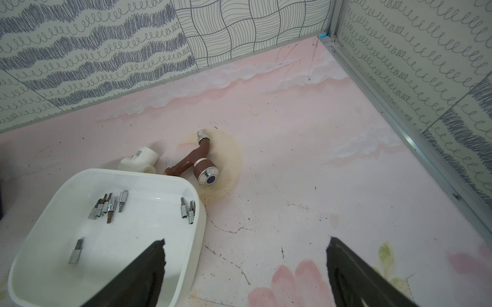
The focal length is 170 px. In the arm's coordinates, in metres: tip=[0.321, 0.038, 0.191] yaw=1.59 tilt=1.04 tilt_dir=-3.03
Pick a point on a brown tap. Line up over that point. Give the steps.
Brown tap: pixel (205, 171)
Going straight down, the gripper lands at: (263, 261)
Error right in the picture ≈ -0.085 m
Error up in the picture ≈ 0.115 m
Picture right, in the arm's axes = (cos(yaw), sin(yaw)) = (cos(1.59), sin(1.59)) = (-0.019, 1.000)
Picture up, in the arm's axes = (-sin(yaw), cos(yaw)) = (-1.000, -0.019)
Move = error right × picture right + error up × picture up = -0.085 × (-0.019, 1.000) + 0.115 × (-1.000, -0.019) = (-0.113, -0.087) m
Goal = tip + move = (0.321, 0.038) + (-0.113, -0.087) = (0.208, -0.049) m
Length of the move = √((-0.113)² + (-0.087)²) = 0.143 m
Lined up already (within 0.02 m)? 0.143 ≥ 0.02, so no
